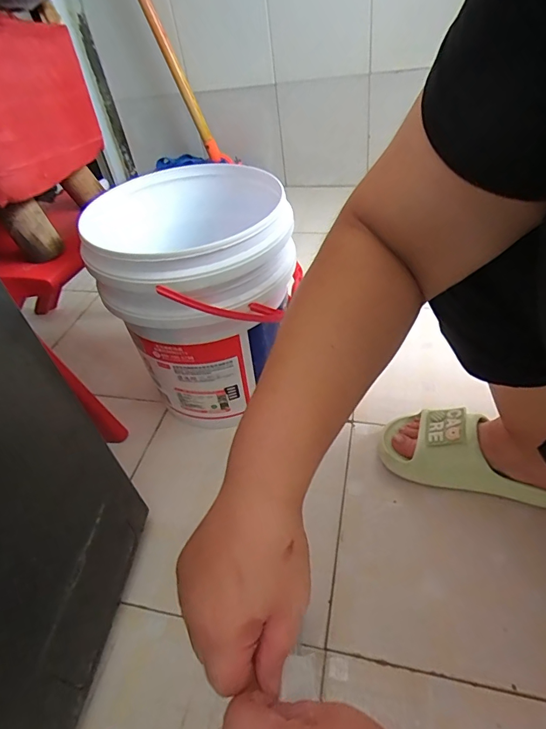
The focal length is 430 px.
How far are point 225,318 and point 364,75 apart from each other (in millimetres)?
916

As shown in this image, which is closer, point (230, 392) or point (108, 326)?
point (230, 392)

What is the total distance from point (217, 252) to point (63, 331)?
60.1cm

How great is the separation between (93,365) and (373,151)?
954 mm

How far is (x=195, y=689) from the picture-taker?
1.416 ft

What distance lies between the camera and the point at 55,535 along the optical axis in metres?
0.362

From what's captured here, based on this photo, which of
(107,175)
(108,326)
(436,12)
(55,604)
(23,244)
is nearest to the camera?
(55,604)

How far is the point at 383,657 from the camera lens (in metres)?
0.437

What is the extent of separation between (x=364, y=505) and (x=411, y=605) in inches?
4.84

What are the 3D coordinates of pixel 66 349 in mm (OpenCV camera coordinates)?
(-409, -31, 855)

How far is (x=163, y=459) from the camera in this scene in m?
0.637

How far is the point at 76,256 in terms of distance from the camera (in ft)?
1.819

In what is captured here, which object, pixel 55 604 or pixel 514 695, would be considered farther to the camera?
pixel 514 695

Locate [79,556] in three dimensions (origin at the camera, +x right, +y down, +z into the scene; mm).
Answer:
(-177, 175, 392)

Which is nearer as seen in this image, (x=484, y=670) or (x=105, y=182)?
(x=484, y=670)

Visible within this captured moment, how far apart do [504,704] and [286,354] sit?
0.405m

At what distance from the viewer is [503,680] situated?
0.416 meters

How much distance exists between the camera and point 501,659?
0.427 m

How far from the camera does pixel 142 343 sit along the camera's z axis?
57.5 centimetres

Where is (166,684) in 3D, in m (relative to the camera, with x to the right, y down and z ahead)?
(-0.108, 0.323, 0.435)

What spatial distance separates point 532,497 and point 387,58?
1068mm

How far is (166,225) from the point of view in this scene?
2.055 ft

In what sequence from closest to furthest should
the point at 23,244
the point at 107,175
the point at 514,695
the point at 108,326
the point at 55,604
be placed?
the point at 55,604 < the point at 514,695 < the point at 23,244 < the point at 108,326 < the point at 107,175
